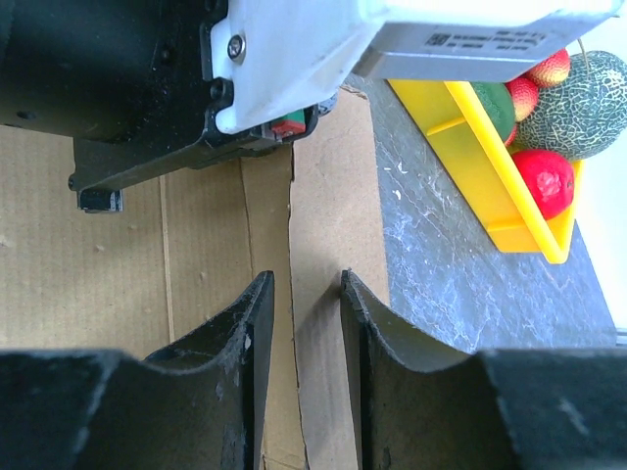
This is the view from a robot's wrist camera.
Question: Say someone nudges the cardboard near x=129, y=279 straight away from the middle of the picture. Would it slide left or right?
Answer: left

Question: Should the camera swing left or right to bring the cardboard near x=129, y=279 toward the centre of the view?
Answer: left

